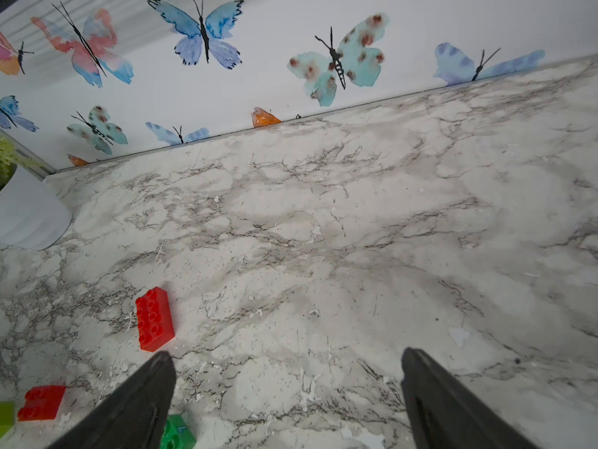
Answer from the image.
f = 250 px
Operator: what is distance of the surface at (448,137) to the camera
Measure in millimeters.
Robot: 338 millimeters
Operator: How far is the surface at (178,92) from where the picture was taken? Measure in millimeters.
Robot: 454 millimeters
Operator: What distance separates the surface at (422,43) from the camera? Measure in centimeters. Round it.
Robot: 36 centimeters
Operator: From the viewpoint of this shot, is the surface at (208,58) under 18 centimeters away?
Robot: No
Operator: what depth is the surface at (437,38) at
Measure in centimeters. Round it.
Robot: 36 centimeters
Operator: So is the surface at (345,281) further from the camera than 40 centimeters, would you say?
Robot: No
